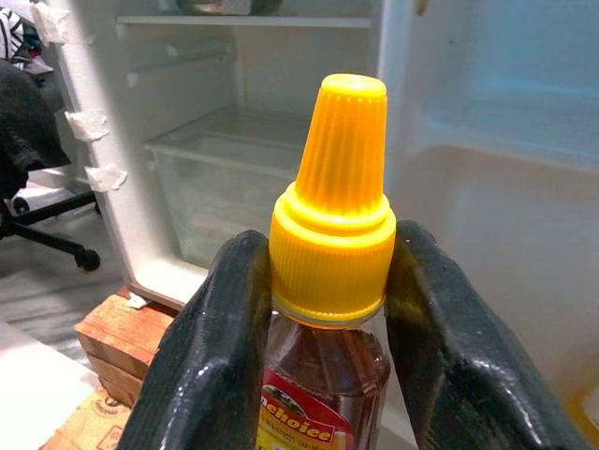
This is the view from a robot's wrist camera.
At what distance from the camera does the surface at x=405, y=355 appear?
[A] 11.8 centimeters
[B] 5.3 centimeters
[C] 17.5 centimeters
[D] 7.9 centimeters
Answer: [D]
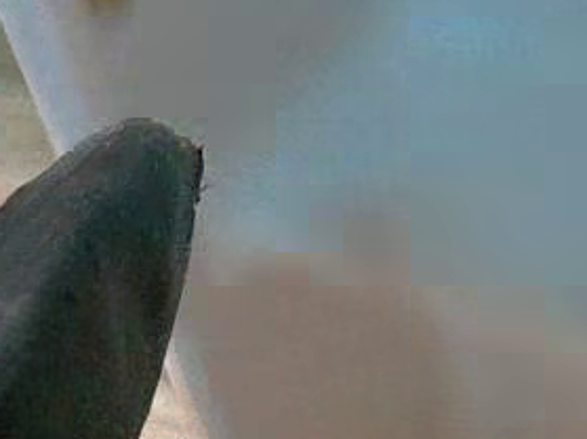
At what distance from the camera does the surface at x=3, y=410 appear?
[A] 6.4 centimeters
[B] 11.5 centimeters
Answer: [A]
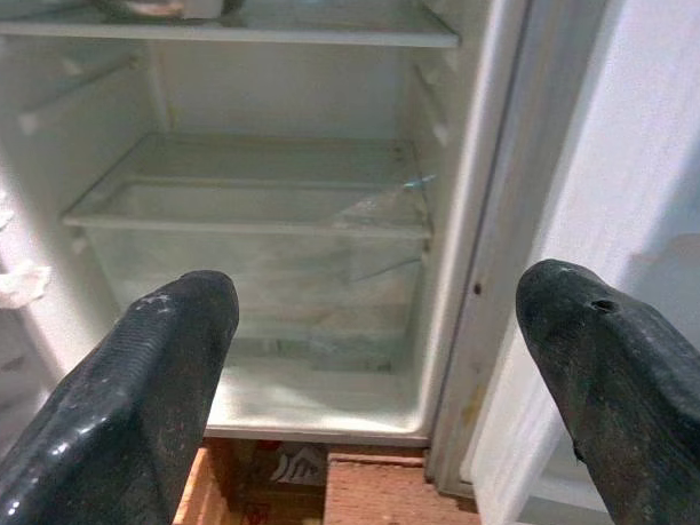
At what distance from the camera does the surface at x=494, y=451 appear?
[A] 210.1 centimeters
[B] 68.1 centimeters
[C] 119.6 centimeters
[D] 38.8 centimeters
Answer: [D]
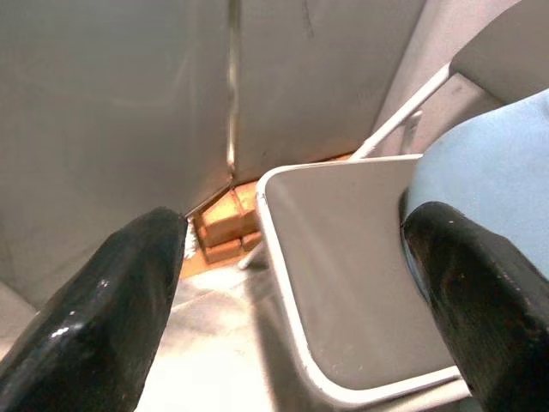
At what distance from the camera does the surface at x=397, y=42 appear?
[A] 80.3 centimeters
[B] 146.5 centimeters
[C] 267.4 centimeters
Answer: [A]
